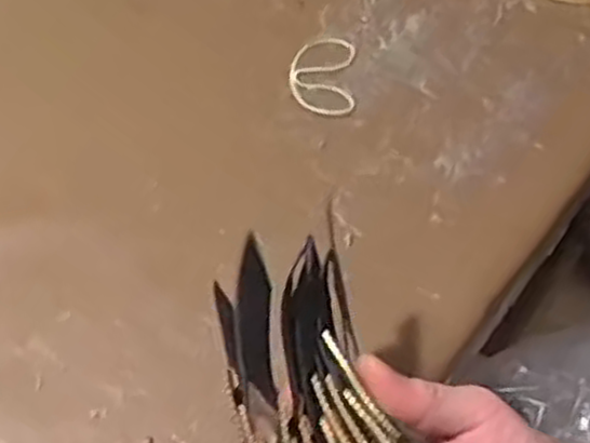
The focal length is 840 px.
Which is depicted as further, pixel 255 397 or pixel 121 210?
pixel 121 210

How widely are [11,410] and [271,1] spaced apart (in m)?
0.340

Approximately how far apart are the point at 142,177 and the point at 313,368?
0.211 m

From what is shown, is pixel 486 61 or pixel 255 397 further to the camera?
pixel 486 61

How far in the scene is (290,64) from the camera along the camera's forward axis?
22.41 inches

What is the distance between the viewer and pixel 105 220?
0.482 metres

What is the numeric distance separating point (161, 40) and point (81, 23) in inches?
2.30

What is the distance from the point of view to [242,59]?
1.876 feet

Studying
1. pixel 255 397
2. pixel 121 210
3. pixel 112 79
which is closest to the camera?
pixel 255 397

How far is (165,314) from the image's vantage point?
452mm

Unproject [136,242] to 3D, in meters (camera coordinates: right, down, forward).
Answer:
(-0.091, 0.012, 0.476)

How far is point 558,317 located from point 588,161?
793 millimetres

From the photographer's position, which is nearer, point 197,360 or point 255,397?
point 255,397

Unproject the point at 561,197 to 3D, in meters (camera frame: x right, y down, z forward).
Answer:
(0.160, -0.014, 0.519)

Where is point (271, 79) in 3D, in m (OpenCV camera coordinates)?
(-0.016, -0.092, 0.555)

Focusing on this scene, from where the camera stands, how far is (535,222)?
0.508 m

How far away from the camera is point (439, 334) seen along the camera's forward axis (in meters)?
0.449

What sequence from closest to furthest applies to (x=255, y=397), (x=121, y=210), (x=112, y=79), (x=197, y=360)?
(x=255, y=397), (x=197, y=360), (x=121, y=210), (x=112, y=79)

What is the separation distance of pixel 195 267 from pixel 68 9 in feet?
0.759

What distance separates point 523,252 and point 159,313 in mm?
213

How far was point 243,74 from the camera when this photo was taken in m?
0.559

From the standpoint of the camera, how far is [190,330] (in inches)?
17.66

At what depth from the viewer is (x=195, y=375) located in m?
0.430
